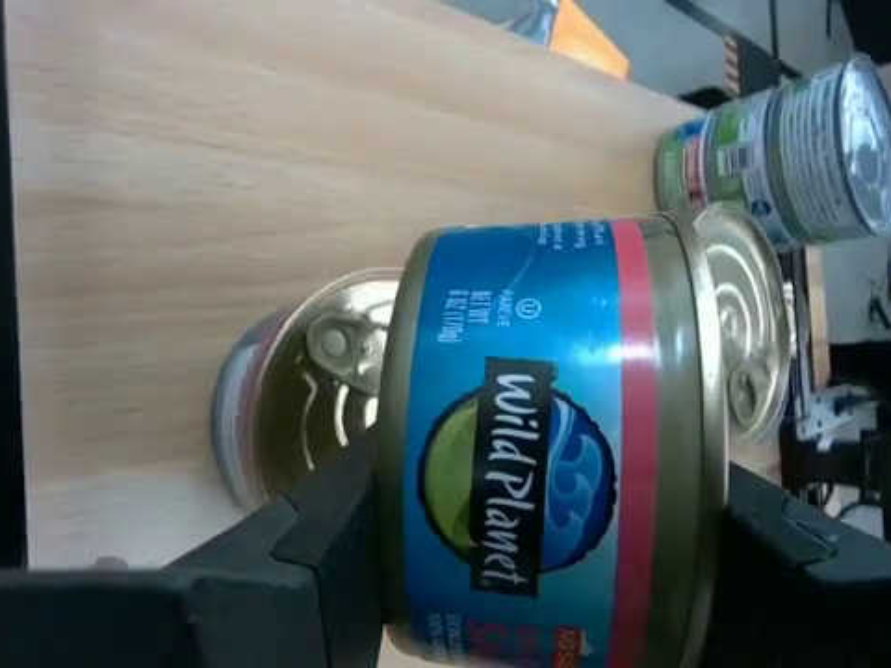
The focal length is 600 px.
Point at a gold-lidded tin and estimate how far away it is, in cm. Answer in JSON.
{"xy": [737, 247], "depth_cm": 22.0}
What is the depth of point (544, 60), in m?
0.282
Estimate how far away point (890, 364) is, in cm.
94.4
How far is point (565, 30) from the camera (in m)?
1.428
